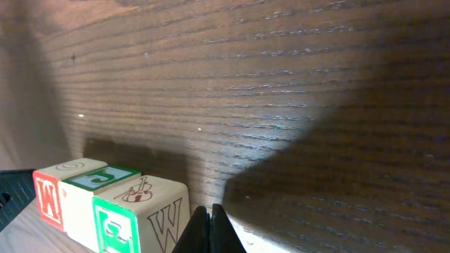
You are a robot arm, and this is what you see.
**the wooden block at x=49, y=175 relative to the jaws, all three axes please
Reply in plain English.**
Roughly 7.9 cm to the left, 0.1 cm up and 3.3 cm forward.

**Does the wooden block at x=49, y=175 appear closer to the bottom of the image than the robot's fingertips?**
No.

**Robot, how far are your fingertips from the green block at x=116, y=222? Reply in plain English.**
Around 3.4 cm, I'd say.

